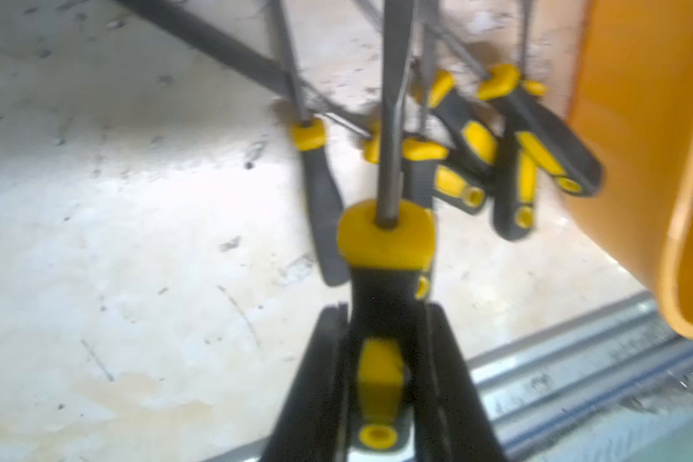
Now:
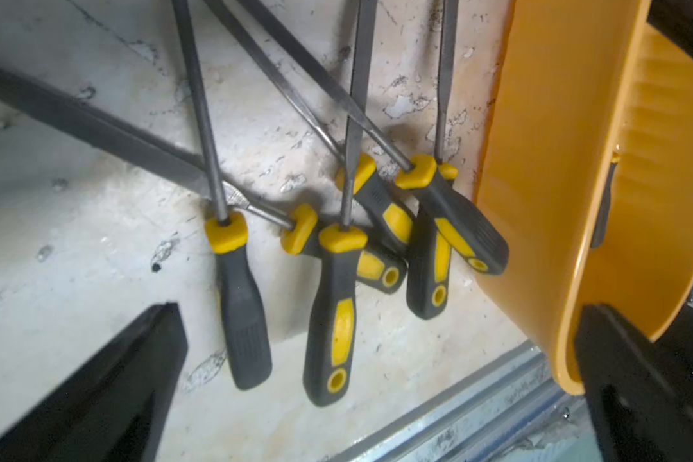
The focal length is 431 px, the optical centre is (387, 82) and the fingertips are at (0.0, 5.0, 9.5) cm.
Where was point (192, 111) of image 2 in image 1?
[272, 18]
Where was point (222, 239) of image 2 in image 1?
[303, 138]
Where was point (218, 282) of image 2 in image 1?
[305, 186]
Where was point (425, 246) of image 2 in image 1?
[508, 164]
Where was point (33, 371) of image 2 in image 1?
[155, 244]
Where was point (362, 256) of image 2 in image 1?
[440, 169]
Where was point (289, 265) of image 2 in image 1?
[371, 178]
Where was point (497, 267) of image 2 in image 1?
[591, 188]
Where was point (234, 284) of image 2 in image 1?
[317, 182]
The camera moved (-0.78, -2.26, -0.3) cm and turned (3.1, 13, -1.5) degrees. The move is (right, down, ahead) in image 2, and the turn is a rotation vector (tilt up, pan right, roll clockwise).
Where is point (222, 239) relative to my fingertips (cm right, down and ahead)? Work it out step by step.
Match in image 1: (303, 138)
Lens distortion: small, but non-square pixels can throw off triangulation
Depth ~ 13.5 cm
Right of the camera ~ -5.2 cm
Down from the camera ~ 4.6 cm
Offset = (right, down, depth) - fingertips = (-5.2, 4.6, 13.5) - (0.0, 5.0, 9.5) = (-5.2, -0.4, 4.0) cm
If I closed now, would that point be between the fingertips? no
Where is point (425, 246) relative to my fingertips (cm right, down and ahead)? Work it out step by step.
Match in image 1: (508, 164)
Lens distortion: small, but non-square pixels can throw off triangulation
Depth ~ 17.7 cm
Right of the camera ~ 1.6 cm
Down from the camera ~ 6.3 cm
Offset = (right, down, depth) - fingertips = (1.6, 6.3, 17.7) - (0.0, 5.0, 9.5) = (1.6, 1.3, 8.2) cm
If I closed now, would that point be between the fingertips? no
